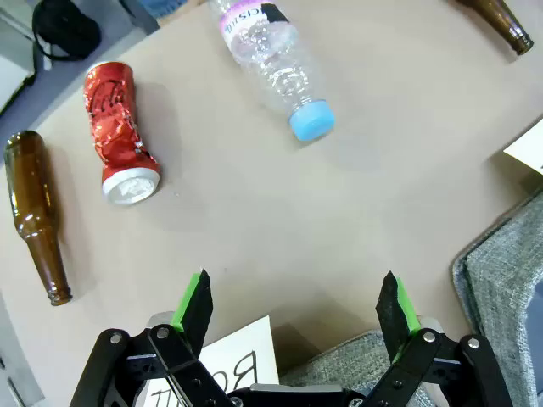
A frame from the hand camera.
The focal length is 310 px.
(1) Is the gap between the camera and the red can seen at (120, 136) smaller than 0.56 m? Answer in JSON.
Solution: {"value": true}
(2) how far away is the point at (251, 207) from the camera in this shot
(in m) Answer in JSON.
Solution: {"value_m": 0.255}
(3) Guess how far the point at (57, 144) is from the lens. (in m) Answer in JSON.
Solution: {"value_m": 0.293}
(4) Checking: how far is the point at (393, 324) from my camera right now? (in m) Answer in JSON.
Solution: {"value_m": 0.116}
(5) Estimate the distance from the camera to the point at (439, 79). (in m) Answer in JSON.
Solution: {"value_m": 0.245}
